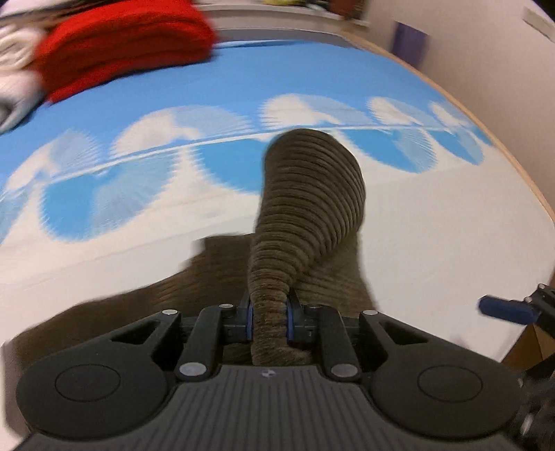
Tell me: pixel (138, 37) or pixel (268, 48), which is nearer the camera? pixel (138, 37)
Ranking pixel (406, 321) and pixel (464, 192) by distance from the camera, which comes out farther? pixel (464, 192)
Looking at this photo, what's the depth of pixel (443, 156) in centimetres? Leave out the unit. 51.4
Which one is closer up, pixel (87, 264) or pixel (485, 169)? pixel (87, 264)
